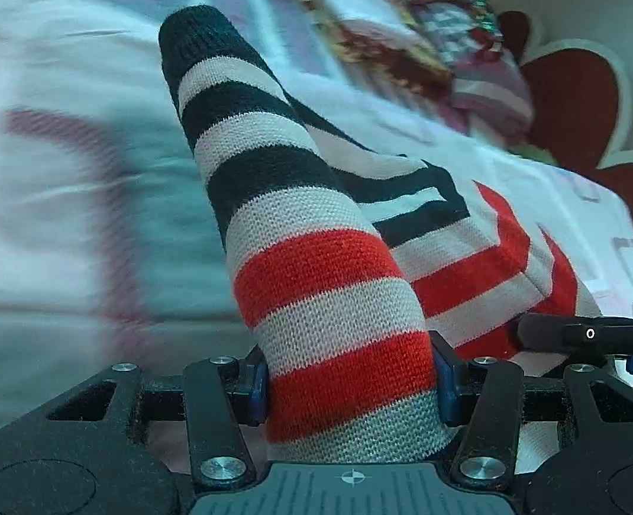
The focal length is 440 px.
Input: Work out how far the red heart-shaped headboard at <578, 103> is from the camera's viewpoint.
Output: 168.0 centimeters
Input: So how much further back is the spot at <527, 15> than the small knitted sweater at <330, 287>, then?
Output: 176.3 centimeters
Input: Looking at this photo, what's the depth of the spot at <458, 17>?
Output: 159.1 centimeters
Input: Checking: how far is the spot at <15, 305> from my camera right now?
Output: 16.3 centimeters
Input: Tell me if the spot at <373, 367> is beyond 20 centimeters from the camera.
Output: no
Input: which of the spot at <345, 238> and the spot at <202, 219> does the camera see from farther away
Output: the spot at <202, 219>
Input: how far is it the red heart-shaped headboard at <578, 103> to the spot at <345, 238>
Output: 207.1 centimeters
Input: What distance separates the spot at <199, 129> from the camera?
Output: 15.2 centimeters
